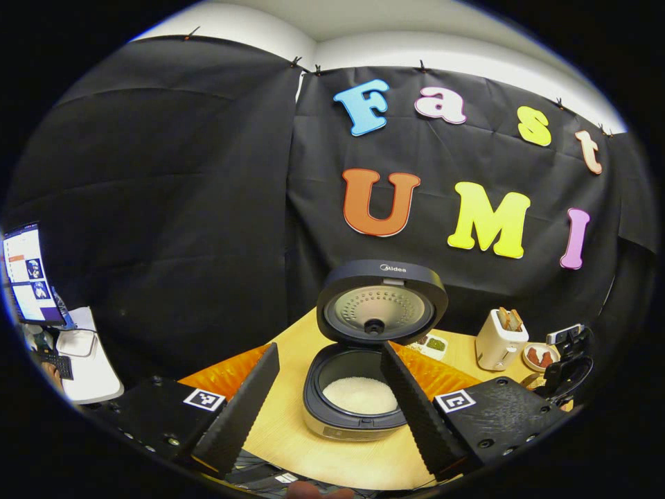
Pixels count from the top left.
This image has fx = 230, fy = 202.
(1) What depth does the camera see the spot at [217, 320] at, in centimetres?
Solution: 79.6 centimetres
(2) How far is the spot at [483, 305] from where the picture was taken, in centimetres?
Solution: 74.0 centimetres
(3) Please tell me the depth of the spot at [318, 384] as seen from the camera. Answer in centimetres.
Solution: 30.6 centimetres
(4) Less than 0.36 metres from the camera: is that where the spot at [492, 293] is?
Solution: nope
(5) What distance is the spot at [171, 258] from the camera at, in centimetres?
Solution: 61.9 centimetres
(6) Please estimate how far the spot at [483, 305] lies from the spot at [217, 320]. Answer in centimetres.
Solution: 111.6 centimetres
